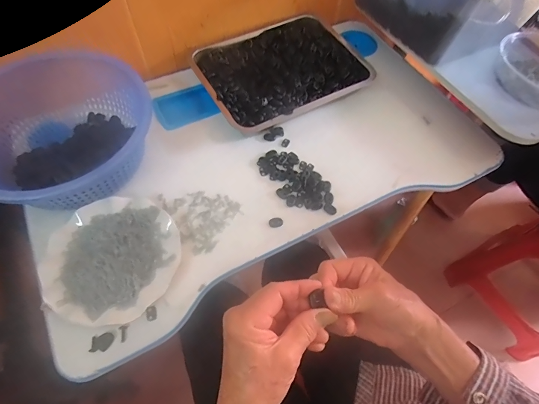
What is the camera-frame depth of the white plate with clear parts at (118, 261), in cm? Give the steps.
Edge pixels: (39, 264), (179, 264)
Actual size across the line of sight ≈ 19.9 cm
Apparent size = 179 - 39 = 140 px
Focal length ≈ 330 px
Distance = focal length × actual size / apparent size = 330 × 19.9 / 140 = 46.9 cm
